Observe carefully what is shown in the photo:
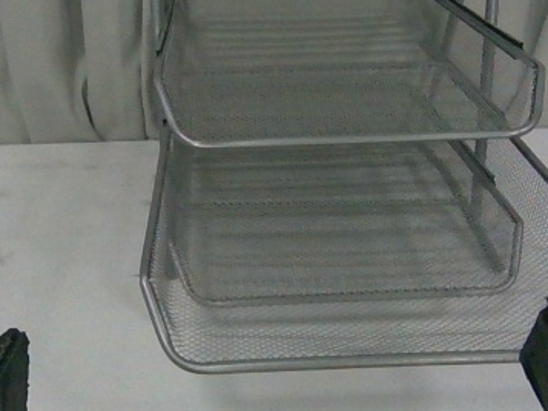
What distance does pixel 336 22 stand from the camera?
72.1cm

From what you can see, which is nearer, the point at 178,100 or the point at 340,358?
the point at 340,358

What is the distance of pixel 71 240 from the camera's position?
1.884 ft

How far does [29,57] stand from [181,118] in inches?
12.06

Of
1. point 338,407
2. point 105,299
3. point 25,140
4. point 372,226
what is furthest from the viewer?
point 25,140

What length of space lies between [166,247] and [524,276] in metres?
0.24

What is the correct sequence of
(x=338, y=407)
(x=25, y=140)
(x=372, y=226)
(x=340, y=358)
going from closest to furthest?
(x=340, y=358) < (x=338, y=407) < (x=372, y=226) < (x=25, y=140)

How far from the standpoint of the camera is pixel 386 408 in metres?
0.42

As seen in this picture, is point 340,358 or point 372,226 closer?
point 340,358

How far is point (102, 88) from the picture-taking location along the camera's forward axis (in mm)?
688

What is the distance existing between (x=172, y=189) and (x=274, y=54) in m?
0.34

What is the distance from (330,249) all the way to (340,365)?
0.25 m

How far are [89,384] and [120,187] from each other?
27.3 centimetres

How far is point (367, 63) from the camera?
75.5 centimetres

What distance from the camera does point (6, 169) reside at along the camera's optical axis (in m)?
0.69

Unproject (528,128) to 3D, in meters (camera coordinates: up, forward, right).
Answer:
(0.050, 0.410, 0.162)

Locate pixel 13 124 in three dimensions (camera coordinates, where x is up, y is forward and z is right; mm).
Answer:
(99, 716, -319)

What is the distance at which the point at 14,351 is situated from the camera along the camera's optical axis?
0.09 m

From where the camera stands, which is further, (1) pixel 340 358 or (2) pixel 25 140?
(2) pixel 25 140

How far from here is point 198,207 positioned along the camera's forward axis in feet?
2.03

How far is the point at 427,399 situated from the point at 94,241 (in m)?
0.33

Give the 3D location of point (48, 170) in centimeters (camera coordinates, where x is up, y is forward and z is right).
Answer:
(4.0, 68.4, -26.2)

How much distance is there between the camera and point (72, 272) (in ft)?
1.75
